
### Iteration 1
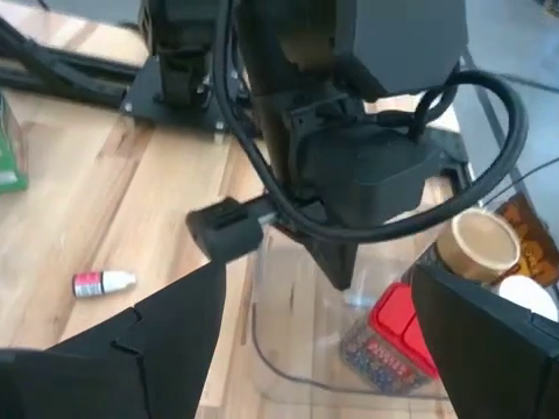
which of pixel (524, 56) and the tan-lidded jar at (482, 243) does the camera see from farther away pixel (524, 56)
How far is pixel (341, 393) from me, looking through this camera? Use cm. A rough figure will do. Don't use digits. thirty-one centimetres
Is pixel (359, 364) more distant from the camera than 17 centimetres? yep
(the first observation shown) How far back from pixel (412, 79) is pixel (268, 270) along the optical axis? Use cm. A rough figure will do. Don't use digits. twenty-two centimetres
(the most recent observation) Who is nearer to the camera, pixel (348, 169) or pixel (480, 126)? pixel (348, 169)

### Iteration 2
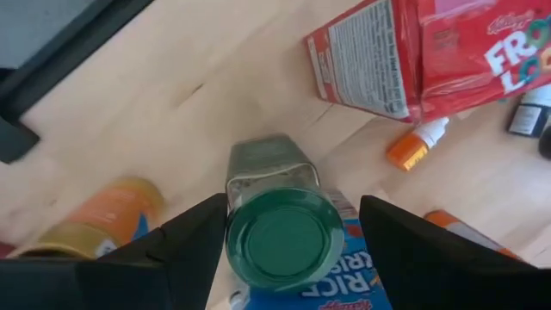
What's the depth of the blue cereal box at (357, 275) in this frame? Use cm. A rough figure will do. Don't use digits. thirteen centimetres
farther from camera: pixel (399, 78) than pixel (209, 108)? nope
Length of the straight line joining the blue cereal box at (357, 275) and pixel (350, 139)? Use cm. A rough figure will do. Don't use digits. eleven centimetres
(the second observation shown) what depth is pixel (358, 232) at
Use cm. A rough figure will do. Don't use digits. sixteen centimetres

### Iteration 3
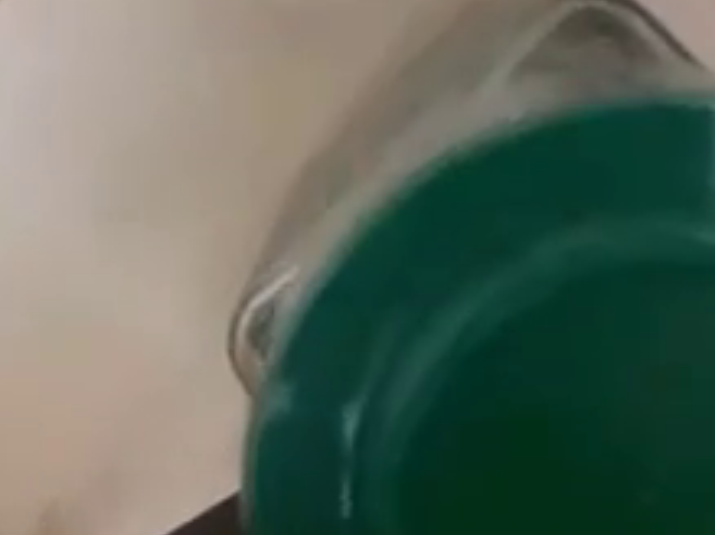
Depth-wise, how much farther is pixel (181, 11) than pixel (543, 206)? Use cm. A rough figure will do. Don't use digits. nine centimetres
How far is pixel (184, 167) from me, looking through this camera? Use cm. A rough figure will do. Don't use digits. sixteen centimetres
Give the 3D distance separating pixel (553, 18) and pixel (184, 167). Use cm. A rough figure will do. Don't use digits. six centimetres
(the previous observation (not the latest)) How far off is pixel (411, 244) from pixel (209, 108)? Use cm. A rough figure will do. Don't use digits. fifteen centimetres

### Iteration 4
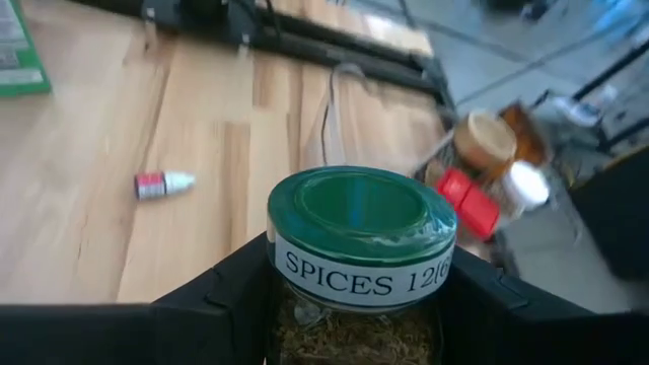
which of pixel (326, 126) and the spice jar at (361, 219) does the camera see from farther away pixel (326, 126)
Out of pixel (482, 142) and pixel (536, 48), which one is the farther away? pixel (536, 48)
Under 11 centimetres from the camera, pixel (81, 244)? nope
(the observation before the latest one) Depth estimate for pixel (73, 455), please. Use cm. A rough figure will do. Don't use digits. seventeen centimetres
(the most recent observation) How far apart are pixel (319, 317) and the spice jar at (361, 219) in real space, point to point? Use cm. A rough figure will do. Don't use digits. two centimetres
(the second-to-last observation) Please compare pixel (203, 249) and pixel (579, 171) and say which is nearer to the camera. pixel (579, 171)
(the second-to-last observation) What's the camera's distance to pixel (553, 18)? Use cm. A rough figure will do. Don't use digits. fifteen centimetres
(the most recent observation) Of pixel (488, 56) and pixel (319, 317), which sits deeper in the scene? pixel (488, 56)
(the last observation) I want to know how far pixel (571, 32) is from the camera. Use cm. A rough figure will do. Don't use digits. three hundred eighty-seven centimetres
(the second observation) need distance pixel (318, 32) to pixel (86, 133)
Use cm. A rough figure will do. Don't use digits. sixteen centimetres
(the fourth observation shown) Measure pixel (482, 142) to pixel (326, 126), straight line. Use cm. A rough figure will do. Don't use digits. eighteen centimetres
